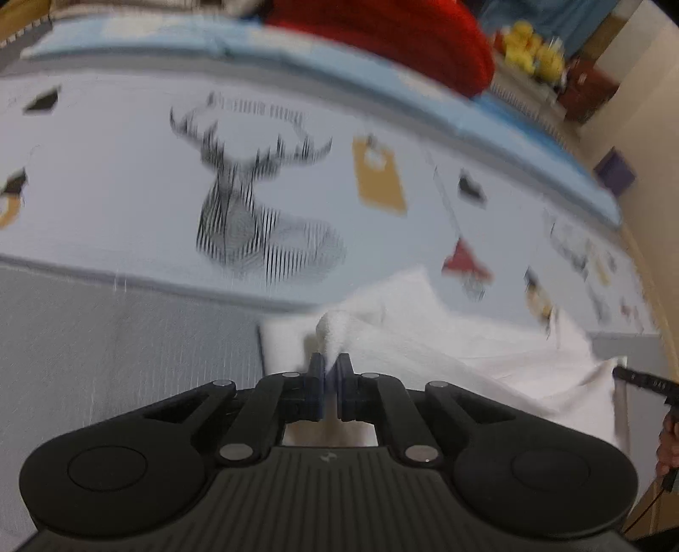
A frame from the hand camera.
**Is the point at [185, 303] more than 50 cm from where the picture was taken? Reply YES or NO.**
NO.

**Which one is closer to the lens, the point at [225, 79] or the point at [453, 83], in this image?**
The point at [225, 79].

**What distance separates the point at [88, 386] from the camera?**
14.4 cm.

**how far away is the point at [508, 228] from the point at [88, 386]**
51.9 cm.

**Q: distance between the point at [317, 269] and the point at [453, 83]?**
69.2 cm.

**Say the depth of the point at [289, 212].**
27.0 cm.

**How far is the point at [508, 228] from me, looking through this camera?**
41.7 cm.

